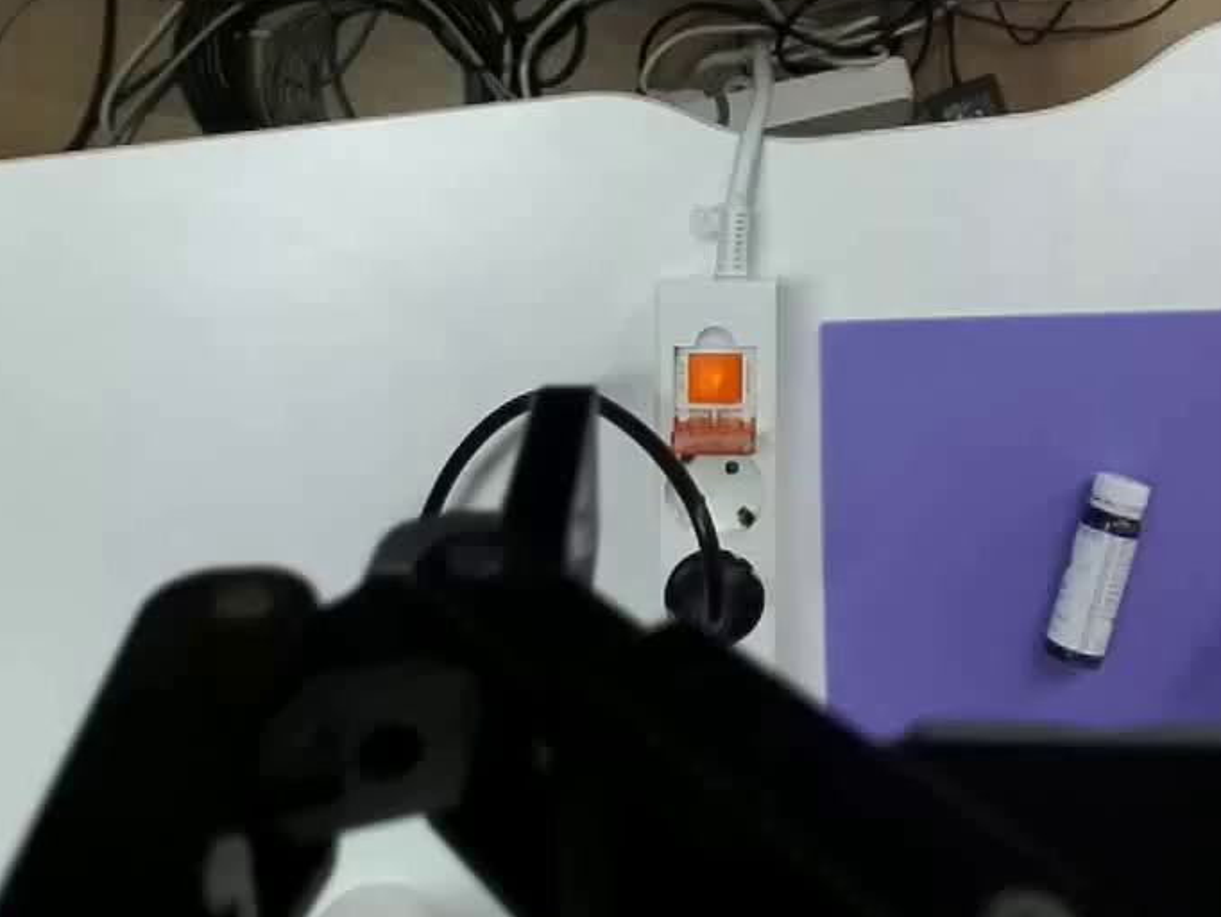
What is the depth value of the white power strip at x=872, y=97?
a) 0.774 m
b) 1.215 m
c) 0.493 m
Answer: b)
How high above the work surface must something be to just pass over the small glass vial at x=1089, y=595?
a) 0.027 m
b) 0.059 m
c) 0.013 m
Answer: a)
